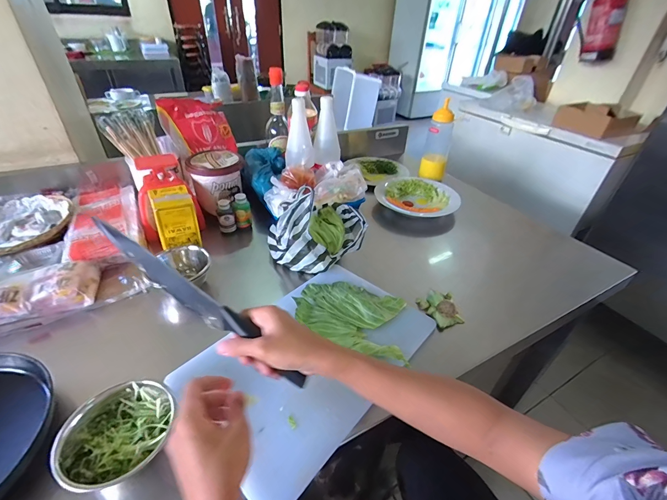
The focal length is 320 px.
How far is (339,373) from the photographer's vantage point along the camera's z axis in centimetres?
32.4

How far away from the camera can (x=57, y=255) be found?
0.57m

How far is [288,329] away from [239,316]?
0.213 feet

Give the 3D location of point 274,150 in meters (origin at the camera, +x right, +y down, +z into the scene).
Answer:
(-0.156, -0.264, 0.835)

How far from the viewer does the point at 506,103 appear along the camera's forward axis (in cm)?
191.1

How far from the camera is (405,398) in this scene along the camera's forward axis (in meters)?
0.33

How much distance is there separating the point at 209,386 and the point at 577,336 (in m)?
1.61

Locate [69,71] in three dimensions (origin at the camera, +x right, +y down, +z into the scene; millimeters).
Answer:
(-776, -526, 930)

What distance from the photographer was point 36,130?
2.296 ft

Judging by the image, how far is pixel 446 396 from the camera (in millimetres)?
329

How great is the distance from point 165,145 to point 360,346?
643mm

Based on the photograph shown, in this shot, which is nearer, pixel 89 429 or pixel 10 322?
pixel 89 429

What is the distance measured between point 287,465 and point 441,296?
0.36 metres

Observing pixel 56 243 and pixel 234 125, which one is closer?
pixel 56 243

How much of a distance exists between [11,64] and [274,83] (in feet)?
1.73

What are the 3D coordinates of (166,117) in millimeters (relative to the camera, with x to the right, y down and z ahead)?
(-403, -321, 765)

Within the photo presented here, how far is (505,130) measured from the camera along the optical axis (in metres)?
1.90

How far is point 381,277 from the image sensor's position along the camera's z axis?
2.838 feet

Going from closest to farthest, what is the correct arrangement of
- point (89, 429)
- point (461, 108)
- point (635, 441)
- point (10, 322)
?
point (635, 441)
point (89, 429)
point (10, 322)
point (461, 108)

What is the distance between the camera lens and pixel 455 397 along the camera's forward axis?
32.9cm

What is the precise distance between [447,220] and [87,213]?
33.25 inches

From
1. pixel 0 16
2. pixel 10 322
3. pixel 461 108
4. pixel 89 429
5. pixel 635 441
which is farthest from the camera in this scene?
pixel 461 108

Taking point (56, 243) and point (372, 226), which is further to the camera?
point (372, 226)
